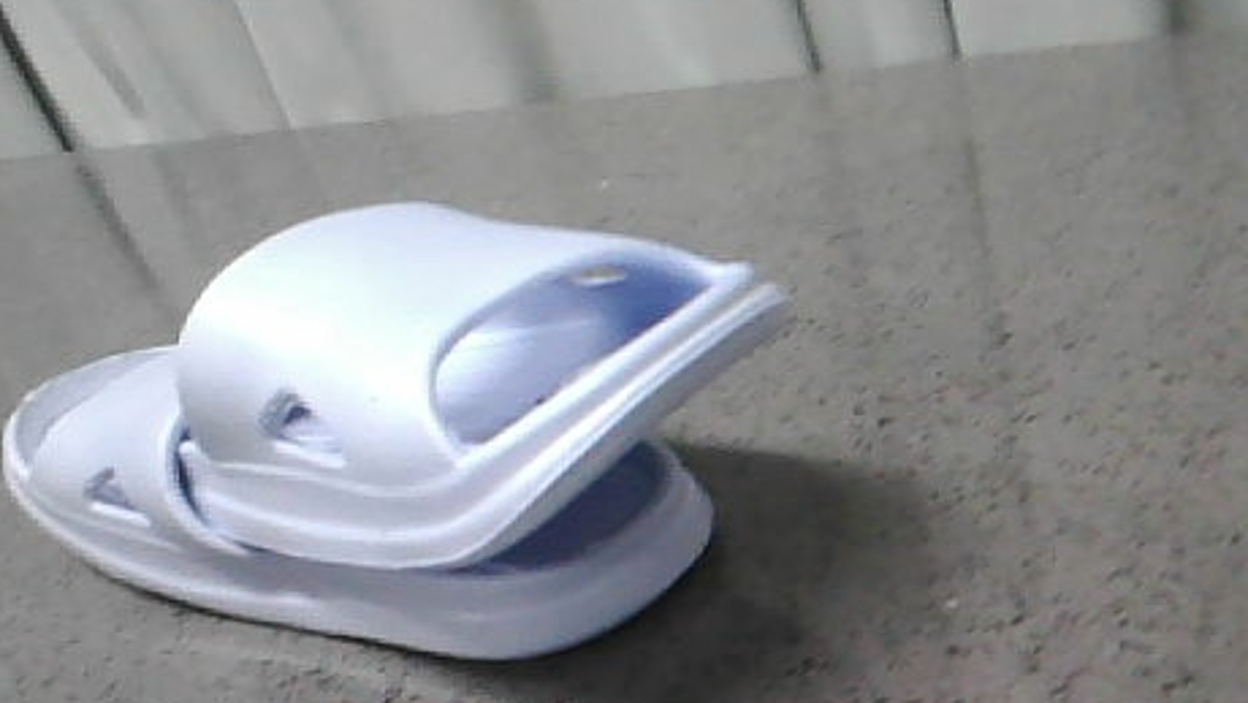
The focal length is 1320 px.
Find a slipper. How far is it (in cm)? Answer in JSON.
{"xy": [261, 470], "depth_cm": 29.3}
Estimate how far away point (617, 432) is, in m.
0.236
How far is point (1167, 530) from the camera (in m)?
0.295
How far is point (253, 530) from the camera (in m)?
0.303
